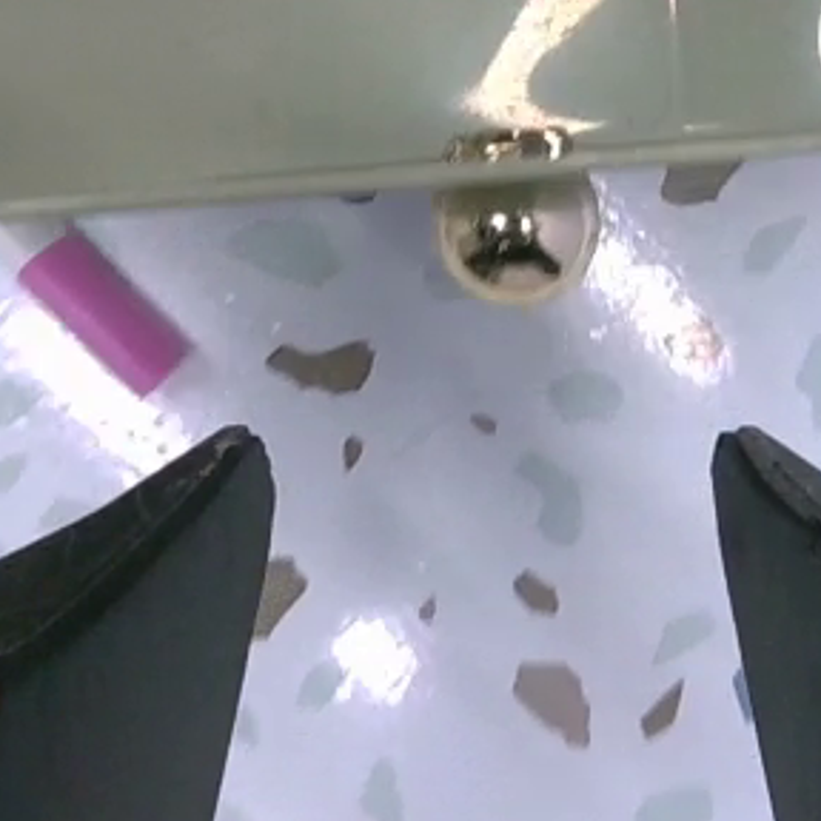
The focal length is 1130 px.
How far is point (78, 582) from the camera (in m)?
0.091
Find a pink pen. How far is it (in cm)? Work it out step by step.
Position in the image: (66, 272)
Endpoints: (58, 320), (112, 266)
Span in pixels = √((112 - 58)² + (320 - 266)²) = 76 px
Actual span ≈ 1.3 cm
Distance = focal length × actual span / span in pixels = 1130 × 1.3 / 76 = 19.3 cm
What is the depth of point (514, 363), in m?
0.213
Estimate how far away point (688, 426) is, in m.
0.218
